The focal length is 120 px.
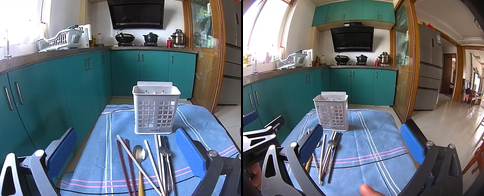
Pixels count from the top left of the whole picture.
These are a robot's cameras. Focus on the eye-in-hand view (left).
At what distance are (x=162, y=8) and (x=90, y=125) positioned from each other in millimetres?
1941

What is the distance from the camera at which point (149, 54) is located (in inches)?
60.29

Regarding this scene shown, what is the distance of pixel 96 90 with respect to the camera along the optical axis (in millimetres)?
1234

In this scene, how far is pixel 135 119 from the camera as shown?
0.384 meters

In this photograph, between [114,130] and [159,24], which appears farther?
[159,24]

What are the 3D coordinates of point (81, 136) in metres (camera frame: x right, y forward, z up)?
(-0.328, 0.933, -0.328)

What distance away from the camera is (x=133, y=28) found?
1840 millimetres

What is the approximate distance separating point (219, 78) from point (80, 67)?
1344mm

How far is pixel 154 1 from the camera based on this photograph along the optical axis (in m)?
1.301

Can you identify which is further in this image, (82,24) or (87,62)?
(82,24)

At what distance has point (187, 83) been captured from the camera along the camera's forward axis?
5.171 ft

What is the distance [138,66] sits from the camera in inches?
64.03

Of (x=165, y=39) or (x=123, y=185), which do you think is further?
(x=165, y=39)

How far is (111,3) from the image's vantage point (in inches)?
56.22

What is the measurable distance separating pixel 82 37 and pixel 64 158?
1.173 metres

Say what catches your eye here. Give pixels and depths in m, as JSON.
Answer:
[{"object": "caddy", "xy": [156, 109], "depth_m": 0.351}, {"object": "gold-handled spoon", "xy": [141, 189], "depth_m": 0.206}]

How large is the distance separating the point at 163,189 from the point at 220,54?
1.271 m

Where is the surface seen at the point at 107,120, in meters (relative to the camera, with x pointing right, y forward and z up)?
(-0.053, 0.485, -0.093)
